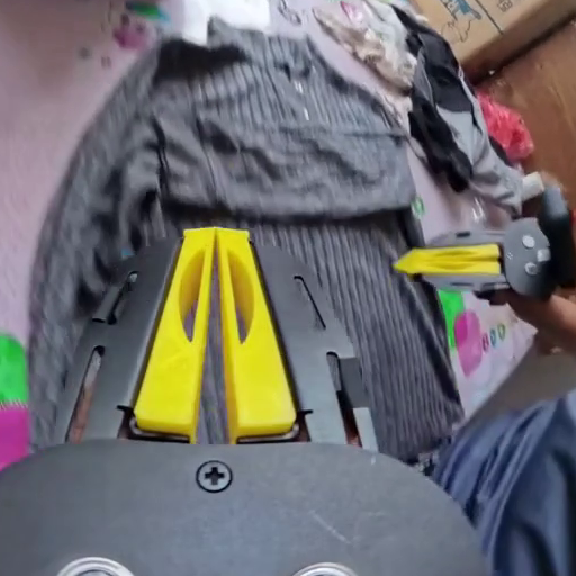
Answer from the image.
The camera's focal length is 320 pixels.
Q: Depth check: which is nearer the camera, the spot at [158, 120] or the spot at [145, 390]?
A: The closer one is the spot at [145, 390].
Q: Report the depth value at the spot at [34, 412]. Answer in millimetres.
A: Around 213 mm.
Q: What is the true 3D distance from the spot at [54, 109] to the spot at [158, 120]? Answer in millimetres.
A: I get 124 mm.
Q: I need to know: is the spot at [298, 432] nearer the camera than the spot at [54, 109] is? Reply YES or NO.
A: YES
